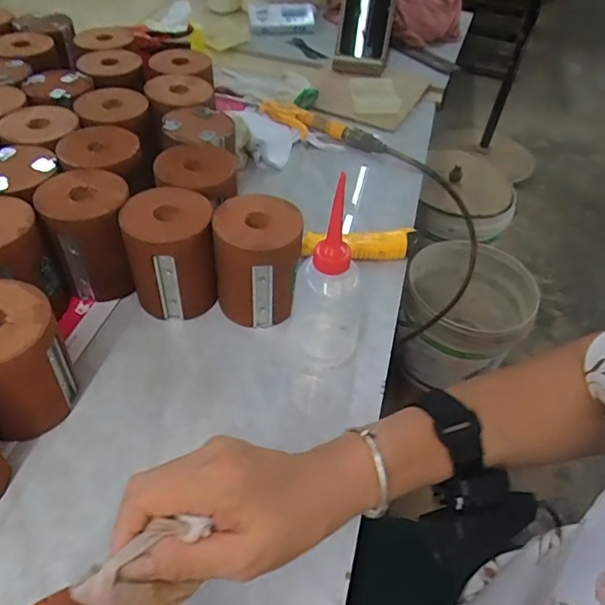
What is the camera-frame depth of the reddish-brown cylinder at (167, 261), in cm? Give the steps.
Opposite edges: (167, 187), (167, 319)
Physical size across the line of sight ≈ 12.4 cm
Size in the image = 319 − 187 = 132 px
Focal length ≈ 520 px
Distance = focal length × physical size ÷ size in the image = 520 × 12.4 ÷ 132 = 48.8 cm
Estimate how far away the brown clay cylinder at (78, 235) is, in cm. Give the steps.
Opposite edges: (84, 169), (84, 298)
Physical size across the line of sight ≈ 12.3 cm
Size in the image = 298 − 169 = 129 px
Distance = focal length × physical size ÷ size in the image = 520 × 12.3 ÷ 129 = 49.6 cm
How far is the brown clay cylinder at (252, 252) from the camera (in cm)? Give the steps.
Opposite edges: (257, 194), (257, 327)
Physical size across the line of sight ≈ 12.4 cm
Size in the image = 327 − 194 = 133 px
Distance = focal length × physical size ÷ size in the image = 520 × 12.4 ÷ 133 = 48.5 cm
